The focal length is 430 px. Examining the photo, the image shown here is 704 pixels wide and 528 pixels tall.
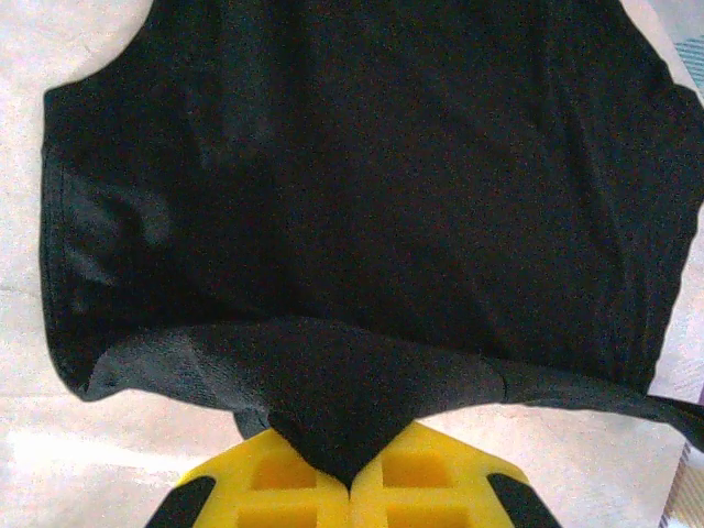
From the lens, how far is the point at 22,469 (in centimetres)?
21.7

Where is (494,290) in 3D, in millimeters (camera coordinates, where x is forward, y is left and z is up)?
(371, -128, -22)

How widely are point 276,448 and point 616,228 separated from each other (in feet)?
1.628

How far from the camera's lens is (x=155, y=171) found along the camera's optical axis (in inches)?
9.03

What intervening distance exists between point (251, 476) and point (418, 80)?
30.1 centimetres

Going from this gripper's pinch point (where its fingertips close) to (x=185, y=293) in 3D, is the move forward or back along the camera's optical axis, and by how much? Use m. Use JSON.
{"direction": "forward", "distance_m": 0.150}

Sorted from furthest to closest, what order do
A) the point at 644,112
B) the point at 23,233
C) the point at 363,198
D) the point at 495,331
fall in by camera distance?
the point at 644,112, the point at 495,331, the point at 363,198, the point at 23,233

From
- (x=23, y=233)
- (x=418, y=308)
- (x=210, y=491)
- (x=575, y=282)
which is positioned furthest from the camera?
(x=575, y=282)

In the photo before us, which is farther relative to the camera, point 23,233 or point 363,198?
point 363,198

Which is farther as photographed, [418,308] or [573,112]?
[573,112]

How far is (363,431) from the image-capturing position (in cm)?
7.7

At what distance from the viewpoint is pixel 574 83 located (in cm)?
40.2

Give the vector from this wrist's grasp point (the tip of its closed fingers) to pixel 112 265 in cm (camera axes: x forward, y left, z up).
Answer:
(13.2, 12.3, 3.5)

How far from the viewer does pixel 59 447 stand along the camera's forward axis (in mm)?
225

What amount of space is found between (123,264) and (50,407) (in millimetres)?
82

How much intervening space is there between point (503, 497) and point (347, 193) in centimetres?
24.7

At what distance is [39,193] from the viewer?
0.682 ft

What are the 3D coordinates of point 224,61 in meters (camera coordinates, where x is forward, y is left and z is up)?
(0.240, 0.067, 0.114)

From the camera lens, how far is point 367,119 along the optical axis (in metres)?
0.292

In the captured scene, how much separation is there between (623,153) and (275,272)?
41.3 cm

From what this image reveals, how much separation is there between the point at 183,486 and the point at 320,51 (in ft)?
0.871

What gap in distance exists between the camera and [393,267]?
314 millimetres

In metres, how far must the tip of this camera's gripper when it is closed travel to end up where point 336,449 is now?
0.023

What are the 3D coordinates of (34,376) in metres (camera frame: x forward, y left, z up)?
(0.215, 0.157, -0.056)

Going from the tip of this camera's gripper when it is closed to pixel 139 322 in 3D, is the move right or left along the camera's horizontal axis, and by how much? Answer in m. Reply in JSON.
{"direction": "left", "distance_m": 0.112}

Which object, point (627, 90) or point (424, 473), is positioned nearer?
point (424, 473)

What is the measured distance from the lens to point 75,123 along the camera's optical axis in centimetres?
20.9
